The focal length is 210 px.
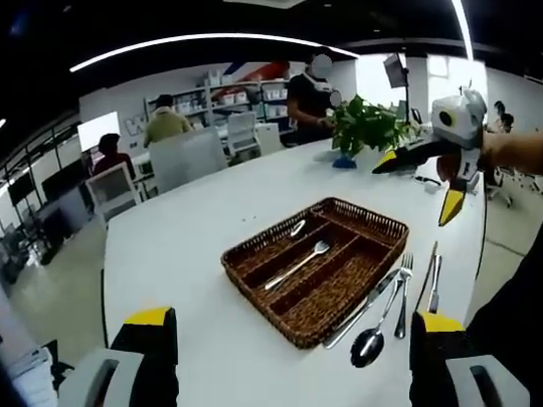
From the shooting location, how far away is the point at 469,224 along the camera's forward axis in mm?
422

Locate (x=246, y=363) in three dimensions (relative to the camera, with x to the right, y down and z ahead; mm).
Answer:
(-46, 240, 255)

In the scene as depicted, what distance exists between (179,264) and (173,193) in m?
0.58

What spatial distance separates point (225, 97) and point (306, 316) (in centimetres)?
557.7

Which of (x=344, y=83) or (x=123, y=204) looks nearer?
(x=123, y=204)

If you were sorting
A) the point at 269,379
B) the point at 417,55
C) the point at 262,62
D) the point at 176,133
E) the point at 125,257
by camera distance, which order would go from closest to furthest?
1. the point at 269,379
2. the point at 125,257
3. the point at 176,133
4. the point at 417,55
5. the point at 262,62

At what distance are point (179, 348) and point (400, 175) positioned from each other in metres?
0.96

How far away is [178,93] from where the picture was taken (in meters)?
4.43

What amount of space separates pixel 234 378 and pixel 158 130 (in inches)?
91.88

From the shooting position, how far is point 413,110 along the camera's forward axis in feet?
9.01

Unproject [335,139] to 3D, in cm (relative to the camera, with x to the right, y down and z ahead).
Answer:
(26.4, -27.5, 84.2)

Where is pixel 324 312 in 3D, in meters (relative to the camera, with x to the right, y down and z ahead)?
(0.085, 0.183, 0.316)

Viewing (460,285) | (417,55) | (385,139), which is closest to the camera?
(460,285)

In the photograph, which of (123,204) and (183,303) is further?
(123,204)

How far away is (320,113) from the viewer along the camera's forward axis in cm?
160.1

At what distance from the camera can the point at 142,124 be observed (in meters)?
4.30

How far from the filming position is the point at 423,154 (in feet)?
0.83

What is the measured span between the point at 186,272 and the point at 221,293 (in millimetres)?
125

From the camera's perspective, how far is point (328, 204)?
0.59 m

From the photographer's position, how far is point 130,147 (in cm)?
429.6

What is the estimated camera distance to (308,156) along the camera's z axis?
1.18 meters

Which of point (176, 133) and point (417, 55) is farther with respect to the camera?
point (417, 55)

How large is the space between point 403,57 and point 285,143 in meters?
5.00
